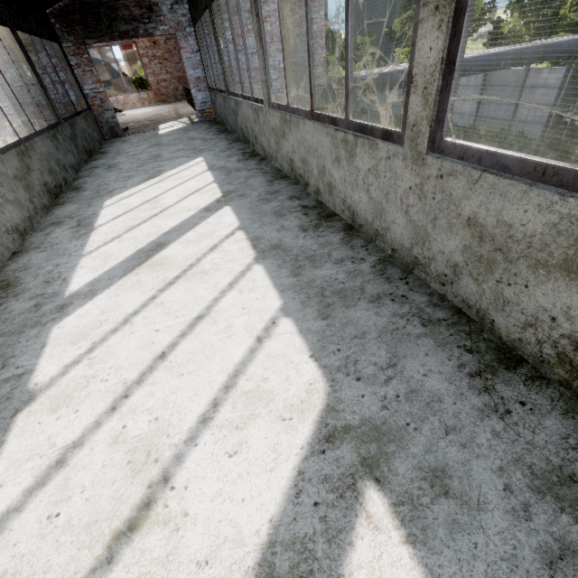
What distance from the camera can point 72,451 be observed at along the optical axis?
54.4 inches

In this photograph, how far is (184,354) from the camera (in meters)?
1.77

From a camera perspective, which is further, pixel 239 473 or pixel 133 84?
pixel 133 84

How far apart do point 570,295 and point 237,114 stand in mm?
6573

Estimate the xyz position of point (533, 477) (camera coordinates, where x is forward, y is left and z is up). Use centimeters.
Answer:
(109, -92, -71)

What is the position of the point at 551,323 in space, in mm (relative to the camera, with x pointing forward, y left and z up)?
(1305, -1184, -157)

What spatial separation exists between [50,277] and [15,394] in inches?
54.8

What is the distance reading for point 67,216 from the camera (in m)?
3.94

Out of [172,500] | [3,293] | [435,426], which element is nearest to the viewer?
[172,500]

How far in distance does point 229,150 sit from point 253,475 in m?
5.97

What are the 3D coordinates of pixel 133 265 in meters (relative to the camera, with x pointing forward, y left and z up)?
(2.68, 1.45, 0.21)

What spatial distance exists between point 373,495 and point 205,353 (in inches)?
44.4

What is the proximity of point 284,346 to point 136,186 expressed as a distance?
14.1 ft

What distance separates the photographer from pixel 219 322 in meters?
1.95

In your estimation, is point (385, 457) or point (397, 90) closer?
point (385, 457)

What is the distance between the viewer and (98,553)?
107 cm

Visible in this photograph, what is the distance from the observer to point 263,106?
437 cm

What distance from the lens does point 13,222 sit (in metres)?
3.39

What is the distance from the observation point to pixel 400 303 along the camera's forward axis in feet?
6.21

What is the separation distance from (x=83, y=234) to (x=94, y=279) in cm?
120

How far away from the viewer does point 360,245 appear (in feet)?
8.22

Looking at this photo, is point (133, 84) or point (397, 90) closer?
point (397, 90)

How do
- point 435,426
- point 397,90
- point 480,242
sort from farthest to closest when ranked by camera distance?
1. point 397,90
2. point 480,242
3. point 435,426
